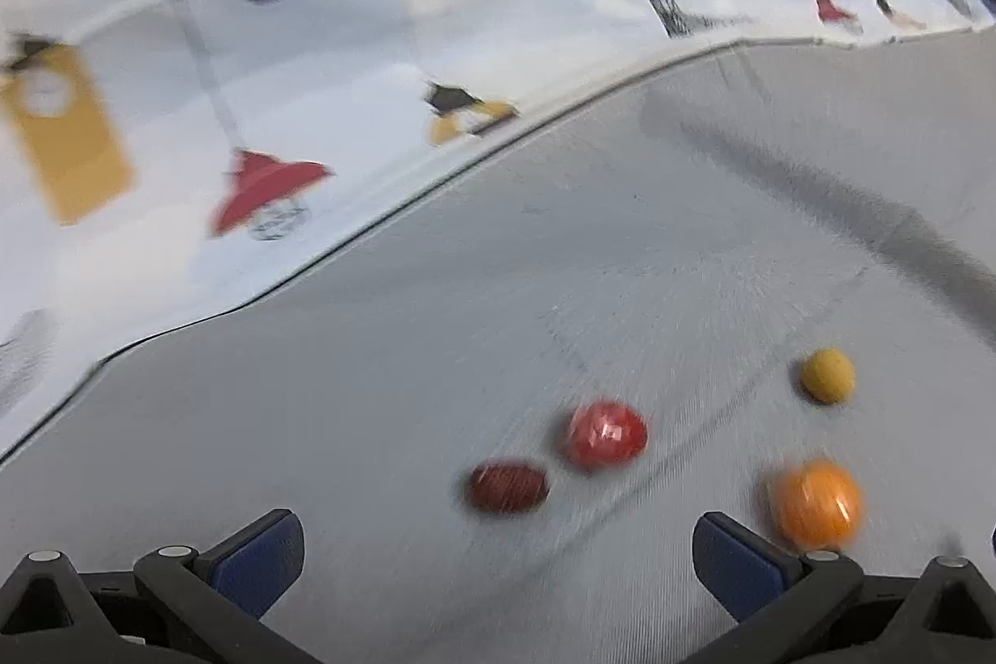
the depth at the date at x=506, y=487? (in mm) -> About 233 mm.
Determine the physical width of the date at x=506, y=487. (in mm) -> About 22 mm.
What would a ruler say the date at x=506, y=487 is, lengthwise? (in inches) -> About 1.4 in.
